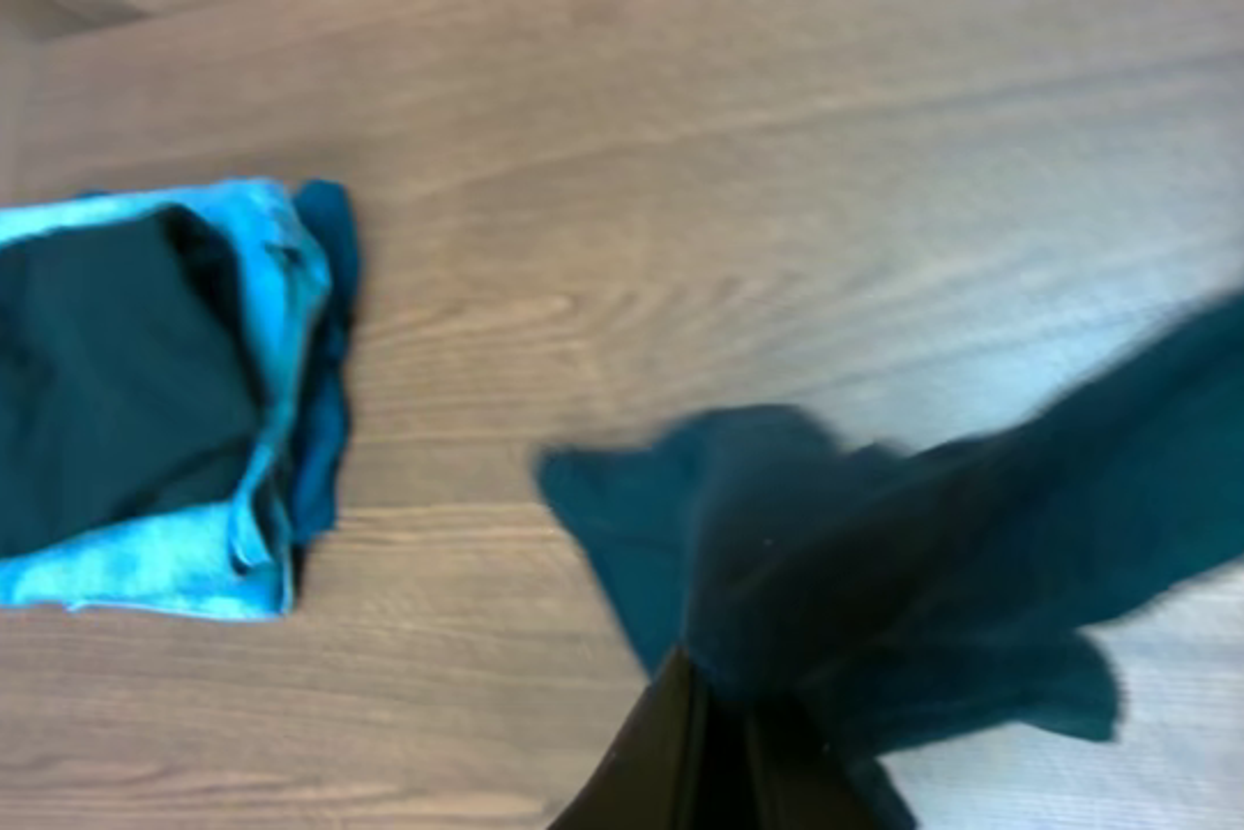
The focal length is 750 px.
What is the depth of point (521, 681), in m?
0.421
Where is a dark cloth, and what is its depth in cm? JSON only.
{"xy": [123, 402], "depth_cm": 37.6}
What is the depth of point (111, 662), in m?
0.495
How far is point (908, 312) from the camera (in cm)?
39.3
